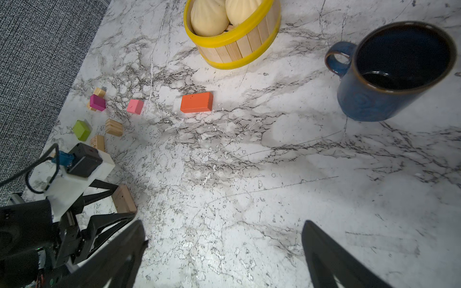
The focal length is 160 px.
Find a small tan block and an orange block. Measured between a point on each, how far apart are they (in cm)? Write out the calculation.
Small tan block: pixel (122, 198), depth ≈ 30.4 cm
Orange block: pixel (196, 102), depth ≈ 29.2 cm
Difference in the image plane ≈ 21.8 cm
Depth difference = 30.4 − 29.2 = 1.2 cm
Straight-line distance = √(difference in the image plane² + depth difference²) = √(21.8² + 1.2²) = 21.8 cm
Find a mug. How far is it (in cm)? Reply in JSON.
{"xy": [402, 59], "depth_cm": 15.8}
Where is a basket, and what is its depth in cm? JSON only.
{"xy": [229, 50], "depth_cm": 26.1}
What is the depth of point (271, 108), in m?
0.249
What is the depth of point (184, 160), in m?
0.289
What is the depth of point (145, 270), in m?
0.263
